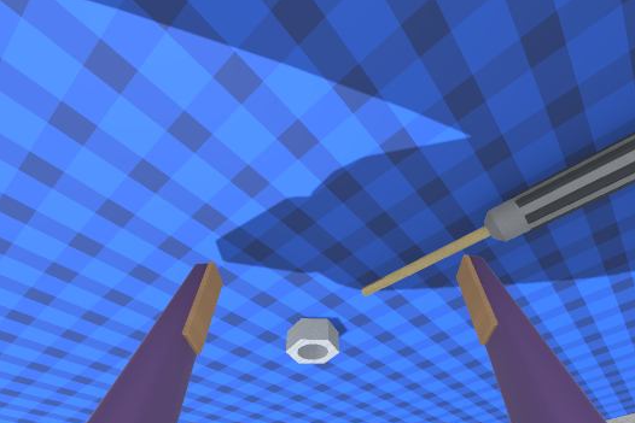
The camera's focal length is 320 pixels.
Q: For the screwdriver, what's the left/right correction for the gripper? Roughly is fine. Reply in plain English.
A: 67 mm right, roughly.
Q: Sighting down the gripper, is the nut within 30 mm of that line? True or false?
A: False
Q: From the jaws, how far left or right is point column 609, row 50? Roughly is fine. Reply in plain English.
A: It comes to 61 mm right.
